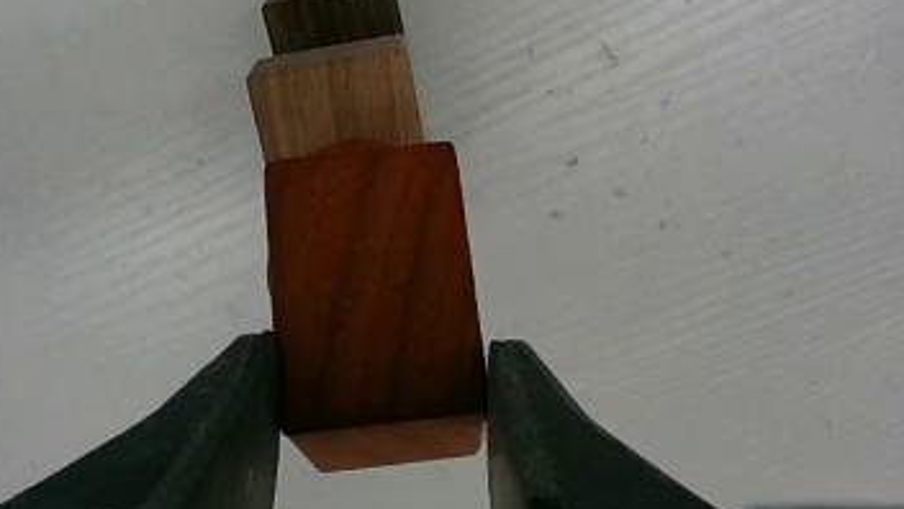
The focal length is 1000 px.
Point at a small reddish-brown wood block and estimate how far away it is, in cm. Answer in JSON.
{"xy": [376, 325], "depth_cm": 14.7}
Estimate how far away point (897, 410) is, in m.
0.301
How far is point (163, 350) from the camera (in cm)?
28.2
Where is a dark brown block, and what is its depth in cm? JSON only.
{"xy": [347, 3], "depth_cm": 22.0}
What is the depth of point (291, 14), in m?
0.221
